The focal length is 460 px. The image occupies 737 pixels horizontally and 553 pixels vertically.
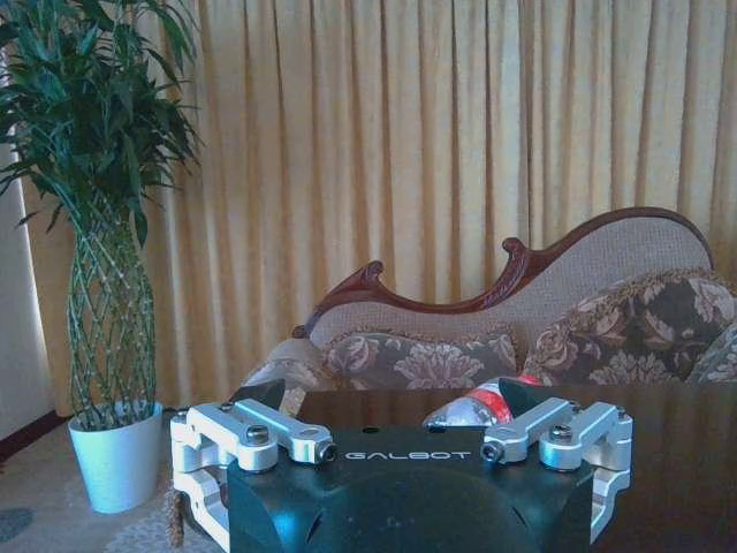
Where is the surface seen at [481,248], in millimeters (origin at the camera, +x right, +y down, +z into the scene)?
(568, -171, 2312)

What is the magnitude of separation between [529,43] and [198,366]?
236.1cm

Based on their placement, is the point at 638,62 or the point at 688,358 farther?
the point at 638,62

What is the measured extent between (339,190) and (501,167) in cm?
82.0

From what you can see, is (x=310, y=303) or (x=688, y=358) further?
(x=310, y=303)

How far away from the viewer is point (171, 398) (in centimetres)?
245.4

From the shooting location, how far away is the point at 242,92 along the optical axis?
2247mm

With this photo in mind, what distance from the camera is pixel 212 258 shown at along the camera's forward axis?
2343mm

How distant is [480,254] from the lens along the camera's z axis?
2.318m

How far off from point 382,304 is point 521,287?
22.16 inches

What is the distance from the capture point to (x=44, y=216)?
2253 mm

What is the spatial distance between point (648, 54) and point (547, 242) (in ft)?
3.437

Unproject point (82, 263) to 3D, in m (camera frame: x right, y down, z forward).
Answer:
(-1.055, -0.068, 1.644)

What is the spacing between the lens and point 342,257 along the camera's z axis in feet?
7.732

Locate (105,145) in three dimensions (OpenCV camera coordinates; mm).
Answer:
(-919, -471, 1556)

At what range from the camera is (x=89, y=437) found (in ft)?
5.373

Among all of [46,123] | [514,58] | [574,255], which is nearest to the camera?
[46,123]

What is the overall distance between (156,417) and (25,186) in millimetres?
1433

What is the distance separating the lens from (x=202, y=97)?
224.7 centimetres

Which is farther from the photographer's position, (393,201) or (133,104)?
(393,201)

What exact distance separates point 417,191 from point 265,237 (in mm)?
821

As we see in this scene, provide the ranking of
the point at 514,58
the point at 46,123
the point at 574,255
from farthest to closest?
the point at 514,58 > the point at 574,255 > the point at 46,123

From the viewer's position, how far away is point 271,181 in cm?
231.2
